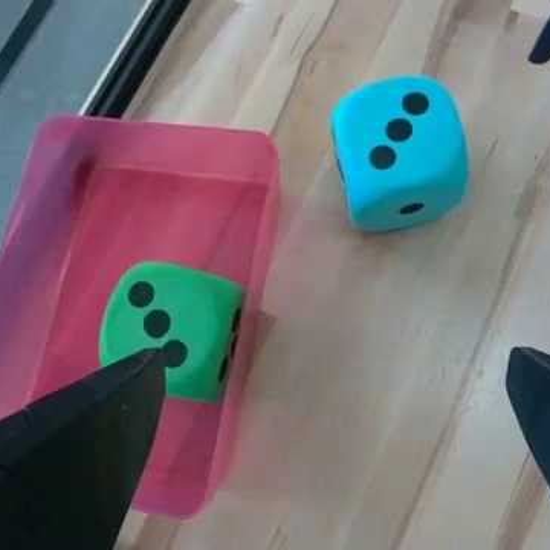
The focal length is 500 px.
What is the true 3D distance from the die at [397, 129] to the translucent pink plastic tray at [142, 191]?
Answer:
about 22.0 centimetres
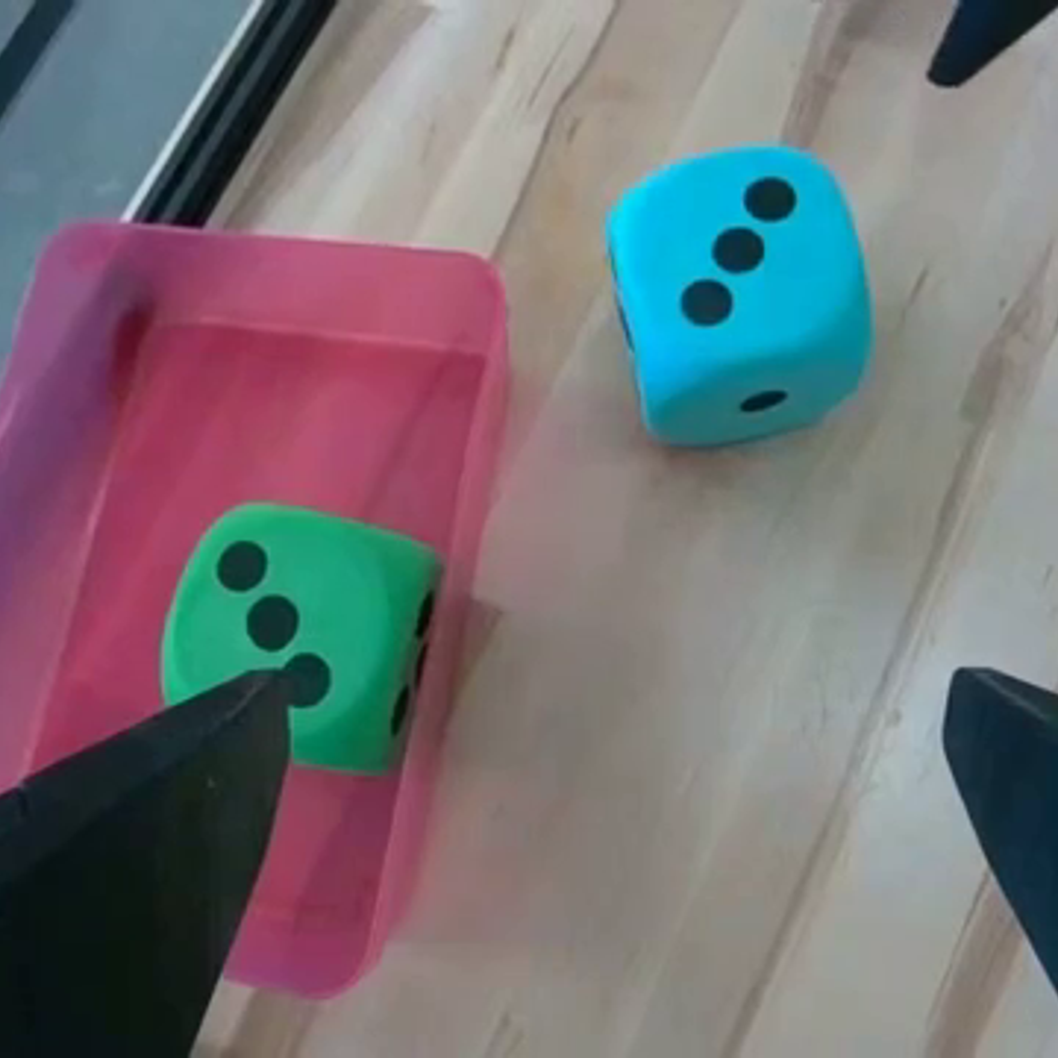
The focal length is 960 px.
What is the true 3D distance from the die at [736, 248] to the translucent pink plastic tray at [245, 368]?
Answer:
about 22.0 centimetres
